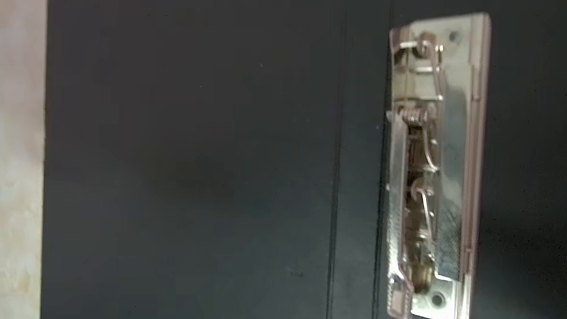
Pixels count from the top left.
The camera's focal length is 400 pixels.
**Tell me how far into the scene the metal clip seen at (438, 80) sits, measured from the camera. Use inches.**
5.6 in

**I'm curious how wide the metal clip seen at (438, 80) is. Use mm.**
32 mm

